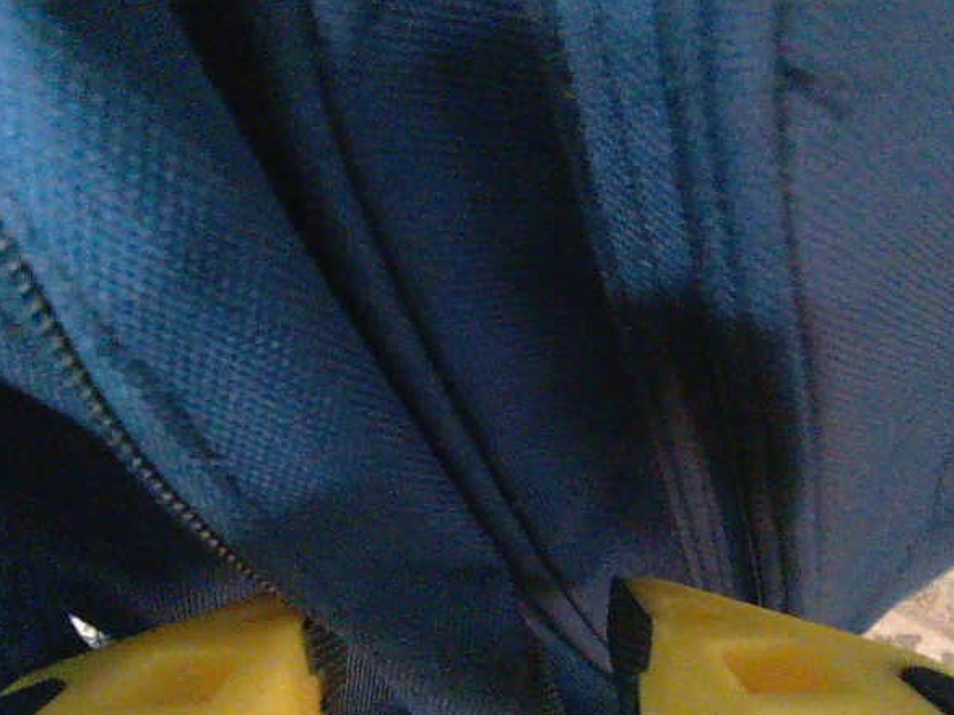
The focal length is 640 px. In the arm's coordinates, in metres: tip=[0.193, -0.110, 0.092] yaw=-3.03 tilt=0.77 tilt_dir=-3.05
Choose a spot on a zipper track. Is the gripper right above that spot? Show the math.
Zipper track: pixel (2, 251)
Where the gripper would land: (480, 606)
Gap right in the image ≈ -0.041 m
Gap up in the image ≈ 0.060 m
Image right, in the arm's axes = (cos(yaw), sin(yaw)) = (cos(-3.03), sin(-3.03)) = (-0.994, -0.111)
Image up, in the arm's axes = (-sin(yaw), cos(yaw)) = (0.111, -0.994)
Move = gap right × image right + gap up × image up = -0.041 × (-0.994, -0.111) + 0.060 × (0.111, -0.994) = (0.047, -0.055) m
Target = tip + move = (0.193, -0.110) + (0.047, -0.055) = (0.240, -0.165) m
Length of the move = √(0.047² + (-0.055)²) = 0.072 m
Lined up (within 0.02 m)? 0.072 ≥ 0.02, so no
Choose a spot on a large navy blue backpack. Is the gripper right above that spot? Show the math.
Large navy blue backpack: pixel (421, 309)
Where the gripper would land: (480, 606)
Gap right in the image ≈ -0.003 m
Gap up in the image ≈ 0.047 m
Image right, in the arm's axes = (cos(yaw), sin(yaw)) = (cos(-3.03), sin(-3.03)) = (-0.994, -0.111)
Image up, in the arm's axes = (-sin(yaw), cos(yaw)) = (0.111, -0.994)
Move = gap right × image right + gap up × image up = -0.003 × (-0.994, -0.111) + 0.047 × (0.111, -0.994) = (0.008, -0.046) m
Target = tip + move = (0.193, -0.110) + (0.008, -0.046) = (0.201, -0.156) m
Length of the move = √(0.008² + (-0.046)²) = 0.047 m
Lined up (within 0.02 m)? 0.047 ≥ 0.02, so no
